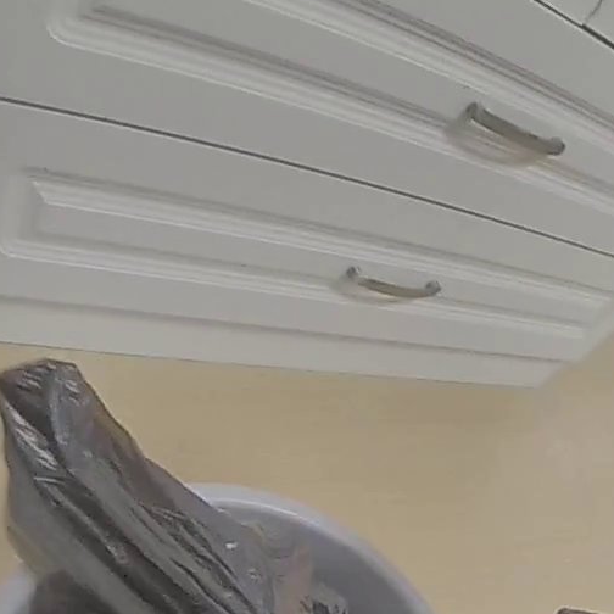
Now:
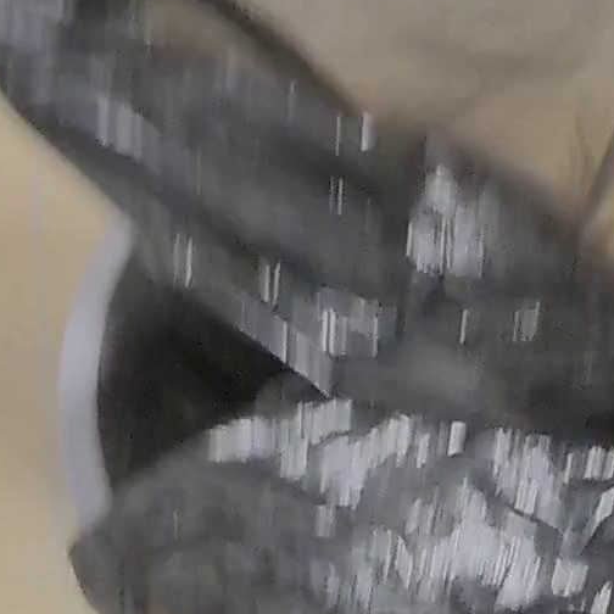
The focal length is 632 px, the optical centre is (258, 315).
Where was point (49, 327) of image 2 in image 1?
out of view
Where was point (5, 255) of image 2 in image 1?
out of view
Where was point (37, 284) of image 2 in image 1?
out of view
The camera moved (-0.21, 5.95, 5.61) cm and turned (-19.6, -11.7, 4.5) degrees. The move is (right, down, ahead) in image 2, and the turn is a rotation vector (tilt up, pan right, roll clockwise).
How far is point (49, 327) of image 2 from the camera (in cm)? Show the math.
In image 1: out of view, so can't triangulate
Depth ~ 42.5 cm
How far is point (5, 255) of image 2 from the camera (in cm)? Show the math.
In image 1: out of view, so can't triangulate
Depth ~ 43.8 cm
